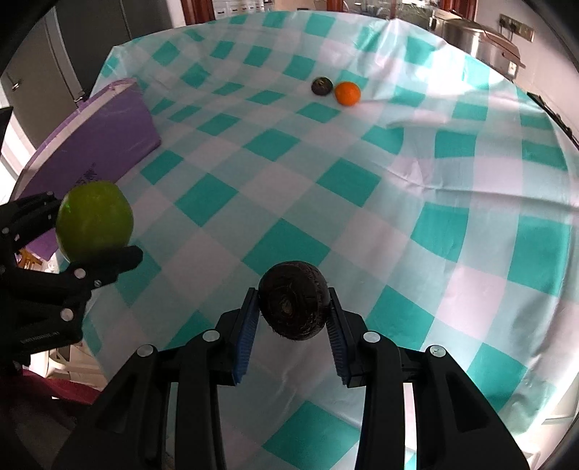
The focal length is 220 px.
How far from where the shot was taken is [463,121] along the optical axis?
202mm

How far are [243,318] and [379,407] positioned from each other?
0.208ft

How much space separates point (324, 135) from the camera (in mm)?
273

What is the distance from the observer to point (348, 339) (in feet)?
0.250

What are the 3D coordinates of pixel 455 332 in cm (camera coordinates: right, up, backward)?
(14.3, -8.1, -14.1)

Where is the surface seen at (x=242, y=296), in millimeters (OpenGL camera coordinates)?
(-38, -46, -172)

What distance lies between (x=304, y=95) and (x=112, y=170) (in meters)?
0.343

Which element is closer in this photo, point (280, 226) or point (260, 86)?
point (280, 226)

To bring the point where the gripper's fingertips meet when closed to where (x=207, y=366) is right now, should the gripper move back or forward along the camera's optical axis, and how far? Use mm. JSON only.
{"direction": "back", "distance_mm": 69}

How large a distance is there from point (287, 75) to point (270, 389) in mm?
494

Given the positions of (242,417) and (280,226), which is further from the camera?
(280,226)

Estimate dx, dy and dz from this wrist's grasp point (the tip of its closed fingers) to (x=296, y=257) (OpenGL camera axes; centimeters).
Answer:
(0.5, 2.1, -5.8)

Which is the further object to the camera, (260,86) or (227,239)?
(260,86)

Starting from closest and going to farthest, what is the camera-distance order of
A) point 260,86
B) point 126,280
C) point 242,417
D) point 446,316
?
point 242,417
point 446,316
point 126,280
point 260,86

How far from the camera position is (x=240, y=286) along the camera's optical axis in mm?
176

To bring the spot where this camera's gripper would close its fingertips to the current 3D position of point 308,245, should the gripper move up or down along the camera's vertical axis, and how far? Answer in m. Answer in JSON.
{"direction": "up", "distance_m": 0.031}

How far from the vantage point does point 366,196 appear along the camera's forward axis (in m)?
0.218

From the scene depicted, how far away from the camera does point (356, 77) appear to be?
1.048ft

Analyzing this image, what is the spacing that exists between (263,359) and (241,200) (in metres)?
0.151

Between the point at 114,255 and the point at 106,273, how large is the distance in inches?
0.48

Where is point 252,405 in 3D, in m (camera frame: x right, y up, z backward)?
(-0.028, -0.122, -0.129)

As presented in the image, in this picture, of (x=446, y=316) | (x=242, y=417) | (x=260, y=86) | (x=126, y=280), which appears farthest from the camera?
(x=260, y=86)

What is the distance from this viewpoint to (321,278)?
0.106 meters

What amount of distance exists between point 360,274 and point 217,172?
19.0 centimetres

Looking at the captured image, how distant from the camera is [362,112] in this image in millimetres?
305

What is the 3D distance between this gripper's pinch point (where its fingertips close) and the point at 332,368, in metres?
0.066
